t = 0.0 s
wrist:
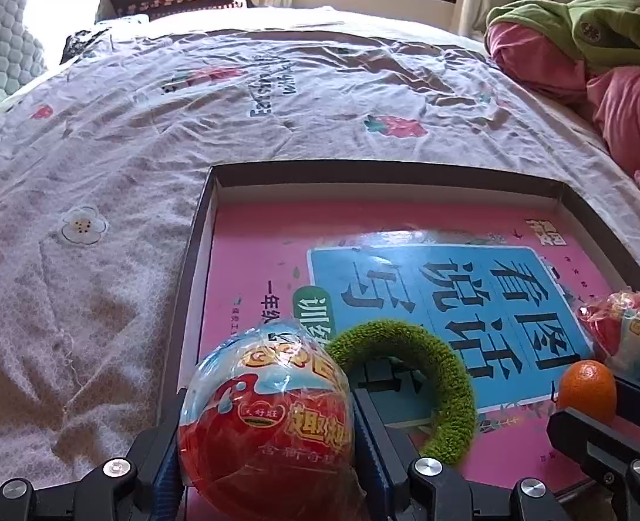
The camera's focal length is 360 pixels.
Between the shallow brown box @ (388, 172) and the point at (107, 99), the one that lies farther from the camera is the point at (107, 99).
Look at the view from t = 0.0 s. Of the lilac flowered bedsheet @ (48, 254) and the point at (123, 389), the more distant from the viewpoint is the lilac flowered bedsheet @ (48, 254).
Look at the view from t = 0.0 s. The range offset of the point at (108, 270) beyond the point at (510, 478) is 7.0 cm.
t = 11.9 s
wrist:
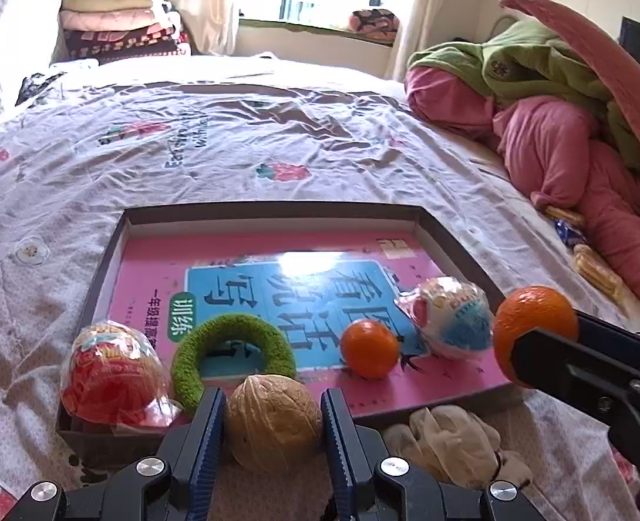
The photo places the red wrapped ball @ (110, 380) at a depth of 13.3 cm.
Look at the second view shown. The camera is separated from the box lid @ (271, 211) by 34.5 cm.
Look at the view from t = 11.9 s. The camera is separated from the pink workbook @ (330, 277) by 30.3 cm.
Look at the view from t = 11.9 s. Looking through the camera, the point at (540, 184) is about 63.4 cm away.
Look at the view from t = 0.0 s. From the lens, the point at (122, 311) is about 17.0 cm away.
